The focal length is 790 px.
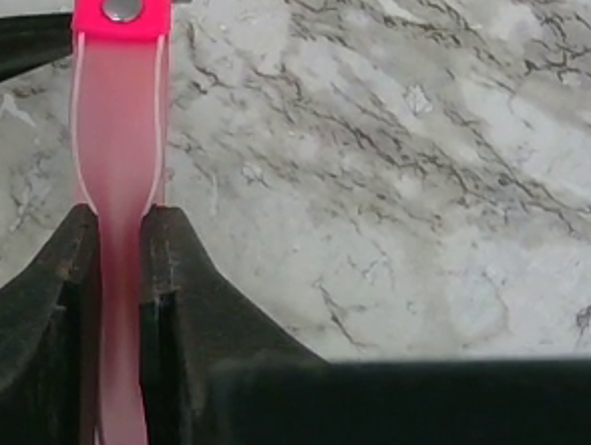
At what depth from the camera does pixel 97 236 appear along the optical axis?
140 millimetres

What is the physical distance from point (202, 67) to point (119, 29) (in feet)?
0.534

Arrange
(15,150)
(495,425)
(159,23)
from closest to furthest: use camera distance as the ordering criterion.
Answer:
1. (495,425)
2. (159,23)
3. (15,150)

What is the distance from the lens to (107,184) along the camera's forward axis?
5.78 inches

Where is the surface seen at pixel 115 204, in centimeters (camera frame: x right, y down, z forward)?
(-3.4, -0.3, 14.8)

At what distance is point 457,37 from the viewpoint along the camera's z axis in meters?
0.307

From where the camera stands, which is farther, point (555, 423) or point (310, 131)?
point (310, 131)

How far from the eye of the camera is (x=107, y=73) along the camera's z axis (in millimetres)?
145

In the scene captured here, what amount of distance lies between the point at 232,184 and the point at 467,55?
101 mm

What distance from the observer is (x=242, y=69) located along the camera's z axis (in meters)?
0.305

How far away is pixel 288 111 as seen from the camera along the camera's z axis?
30.7 centimetres

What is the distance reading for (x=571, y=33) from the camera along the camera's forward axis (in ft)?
1.014

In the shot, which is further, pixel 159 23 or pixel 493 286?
pixel 493 286

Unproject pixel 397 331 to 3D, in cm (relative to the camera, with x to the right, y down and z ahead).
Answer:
(3.6, 4.0, 31.3)

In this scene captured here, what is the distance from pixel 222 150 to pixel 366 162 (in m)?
0.055

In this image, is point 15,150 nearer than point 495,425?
No

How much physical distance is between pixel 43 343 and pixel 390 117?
0.786 ft

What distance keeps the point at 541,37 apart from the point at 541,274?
3.47 inches

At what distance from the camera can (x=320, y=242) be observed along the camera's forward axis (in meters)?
0.310

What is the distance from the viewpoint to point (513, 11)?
12.12 inches

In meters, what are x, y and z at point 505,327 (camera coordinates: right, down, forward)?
(0.076, 0.037, 0.315)

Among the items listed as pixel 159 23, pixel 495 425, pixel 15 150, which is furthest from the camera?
pixel 15 150

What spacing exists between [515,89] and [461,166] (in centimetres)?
3.5
